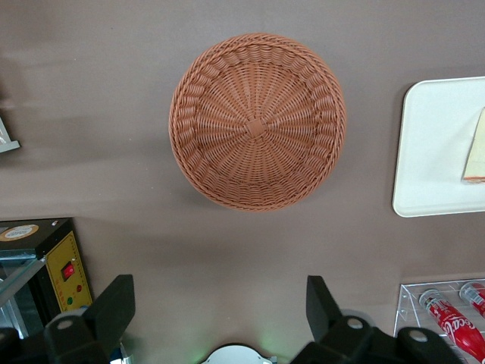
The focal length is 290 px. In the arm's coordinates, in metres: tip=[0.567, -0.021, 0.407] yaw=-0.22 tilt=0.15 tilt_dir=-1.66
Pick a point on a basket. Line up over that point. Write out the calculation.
Basket: at (258, 108)
Where the gripper would land: (232, 148)
Error right in the picture ≈ 0.048 m
Error up in the picture ≈ 0.071 m
Picture right, in the arm's axes = (cos(yaw), sin(yaw)) = (cos(-0.22), sin(-0.22)) = (0.976, -0.218)
Picture up, in the arm's axes = (-sin(yaw), cos(yaw)) = (0.218, 0.976)
Move = error right * picture right + error up * picture up = 0.048 * (0.976, -0.218) + 0.071 * (0.218, 0.976) = (0.062, 0.059) m
Goal = tip + move = (0.567, -0.021) + (0.062, 0.059) = (0.629, 0.038) m
Distance to move = sqrt(0.062^2 + 0.059^2) = 0.086 m
Lined up before moving (within 0.02 m)? 0.086 >= 0.02, so no
